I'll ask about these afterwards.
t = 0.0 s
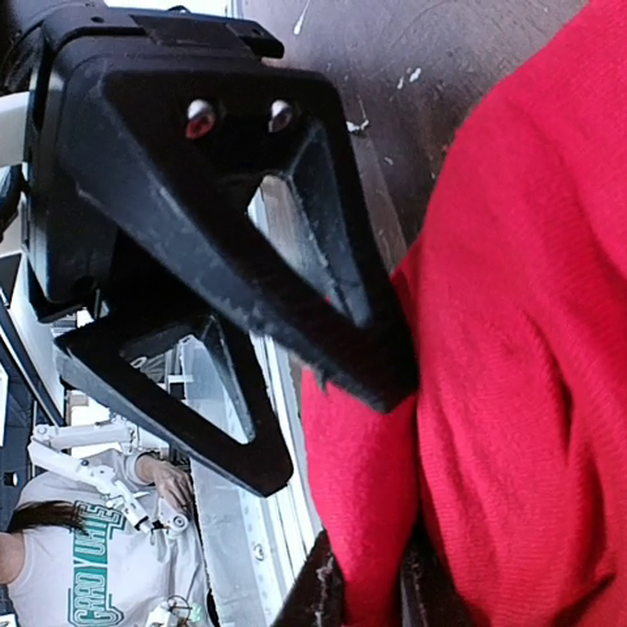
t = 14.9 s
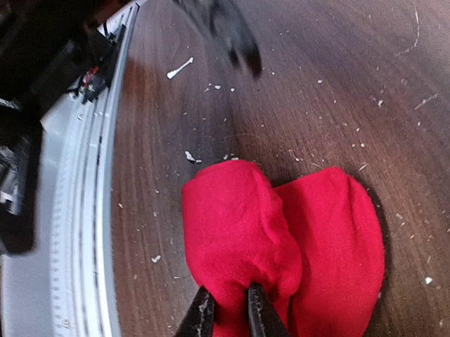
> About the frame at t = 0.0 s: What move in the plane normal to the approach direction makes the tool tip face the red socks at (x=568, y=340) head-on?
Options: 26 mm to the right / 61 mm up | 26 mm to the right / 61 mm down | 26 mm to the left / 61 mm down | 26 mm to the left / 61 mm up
26 mm to the right / 61 mm up
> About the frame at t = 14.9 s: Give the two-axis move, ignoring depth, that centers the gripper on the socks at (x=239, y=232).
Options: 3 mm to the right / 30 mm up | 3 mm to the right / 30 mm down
3 mm to the right / 30 mm up
